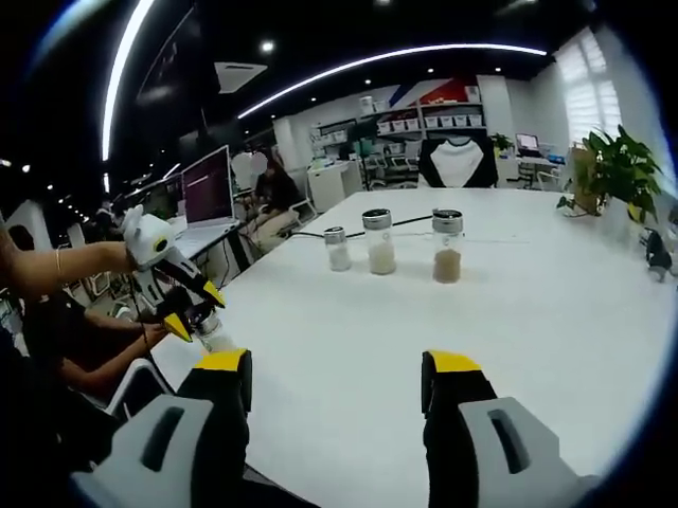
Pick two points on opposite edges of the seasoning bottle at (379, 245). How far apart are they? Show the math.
True size ≈ 13.1 cm
Opposite edges: (376, 208), (382, 274)
Apparent size = √((382 − 376)² + (274 − 208)²) = 66 px
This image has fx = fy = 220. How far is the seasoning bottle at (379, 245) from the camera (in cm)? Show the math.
Distance = focal length × true size ÷ apparent size = 220 × 13.1 ÷ 66 = 43.7 cm
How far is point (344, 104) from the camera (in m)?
4.517
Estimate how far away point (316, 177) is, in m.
3.460
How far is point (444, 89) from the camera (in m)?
3.365
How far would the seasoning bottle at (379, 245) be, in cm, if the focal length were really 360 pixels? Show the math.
Distance = focal length × true size ÷ apparent size = 360 × 13.1 ÷ 66 = 71.5 cm
